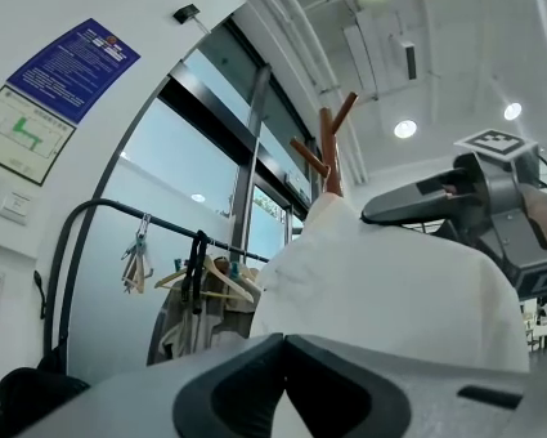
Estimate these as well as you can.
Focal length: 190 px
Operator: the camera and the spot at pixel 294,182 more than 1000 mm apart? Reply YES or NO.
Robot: YES
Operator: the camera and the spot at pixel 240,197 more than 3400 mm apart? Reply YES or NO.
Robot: NO
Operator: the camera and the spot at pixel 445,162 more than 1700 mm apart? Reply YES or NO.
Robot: YES
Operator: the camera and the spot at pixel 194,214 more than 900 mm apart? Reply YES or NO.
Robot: YES
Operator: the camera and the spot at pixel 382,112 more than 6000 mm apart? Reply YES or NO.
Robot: NO
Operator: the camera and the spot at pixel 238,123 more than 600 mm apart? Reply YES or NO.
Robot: YES
